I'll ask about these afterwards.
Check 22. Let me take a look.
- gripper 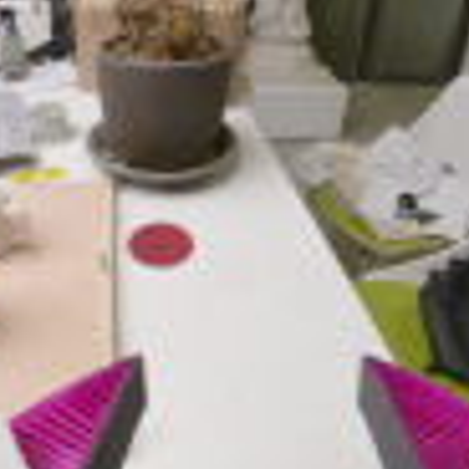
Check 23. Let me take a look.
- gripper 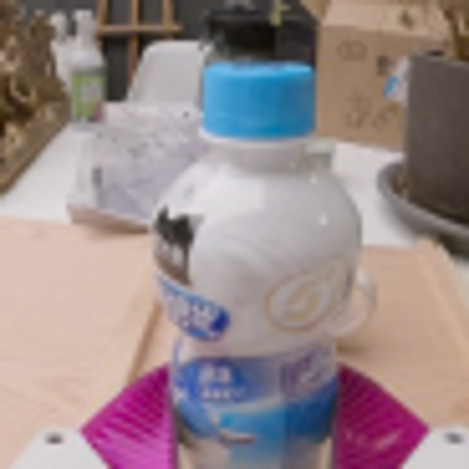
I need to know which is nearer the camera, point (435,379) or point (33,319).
point (435,379)

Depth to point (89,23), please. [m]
about 0.721 m

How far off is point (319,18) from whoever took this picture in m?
about 0.742 m

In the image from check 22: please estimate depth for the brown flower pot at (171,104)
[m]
about 0.646 m

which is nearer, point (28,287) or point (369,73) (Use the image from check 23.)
point (28,287)

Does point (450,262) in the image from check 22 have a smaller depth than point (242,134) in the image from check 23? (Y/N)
N

